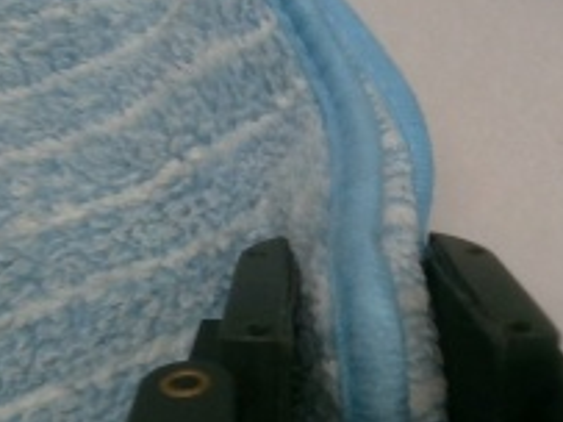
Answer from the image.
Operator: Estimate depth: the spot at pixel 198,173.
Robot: 4.0 inches.
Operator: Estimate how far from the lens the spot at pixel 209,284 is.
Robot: 3.8 inches.
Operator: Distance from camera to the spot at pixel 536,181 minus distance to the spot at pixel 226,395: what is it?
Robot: 3.5 inches.
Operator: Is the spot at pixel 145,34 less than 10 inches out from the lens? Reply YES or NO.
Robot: YES.
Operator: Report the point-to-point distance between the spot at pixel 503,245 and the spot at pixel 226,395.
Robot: 3.9 inches.
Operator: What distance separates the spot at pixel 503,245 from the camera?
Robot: 5.6 inches.
